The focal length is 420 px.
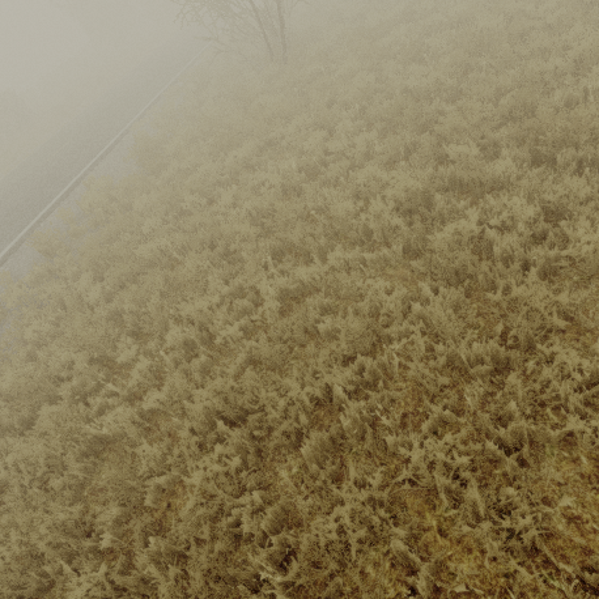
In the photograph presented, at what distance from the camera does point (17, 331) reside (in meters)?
7.68

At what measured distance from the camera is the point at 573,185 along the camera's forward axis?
4.81m

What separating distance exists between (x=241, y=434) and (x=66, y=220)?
8.84 meters

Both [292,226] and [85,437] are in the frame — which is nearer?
[85,437]

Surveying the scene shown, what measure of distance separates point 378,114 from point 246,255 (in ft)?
13.9

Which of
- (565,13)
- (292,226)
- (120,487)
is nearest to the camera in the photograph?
(120,487)

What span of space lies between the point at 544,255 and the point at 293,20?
1626cm

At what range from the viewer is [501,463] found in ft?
12.4

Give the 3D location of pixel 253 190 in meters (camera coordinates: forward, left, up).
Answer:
(8.34, 0.97, 2.27)

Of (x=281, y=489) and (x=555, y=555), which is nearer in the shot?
(x=555, y=555)

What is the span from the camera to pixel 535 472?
3663 mm

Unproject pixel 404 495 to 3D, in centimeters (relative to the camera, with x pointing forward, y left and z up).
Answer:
(388, -88, -166)

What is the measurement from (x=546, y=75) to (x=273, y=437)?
6.77 metres

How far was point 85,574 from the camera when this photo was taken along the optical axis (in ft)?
13.2

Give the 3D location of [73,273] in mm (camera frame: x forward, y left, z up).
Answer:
(8498, 4802, 562)

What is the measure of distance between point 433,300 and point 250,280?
2.61 metres

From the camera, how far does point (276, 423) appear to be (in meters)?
4.43

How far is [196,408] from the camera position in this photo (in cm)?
446

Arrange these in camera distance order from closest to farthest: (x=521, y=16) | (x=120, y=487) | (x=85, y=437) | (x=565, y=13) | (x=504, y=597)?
(x=504, y=597), (x=120, y=487), (x=85, y=437), (x=565, y=13), (x=521, y=16)

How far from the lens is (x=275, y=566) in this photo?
3686mm

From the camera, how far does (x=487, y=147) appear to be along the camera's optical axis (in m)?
6.41

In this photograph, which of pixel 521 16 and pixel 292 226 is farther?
pixel 521 16
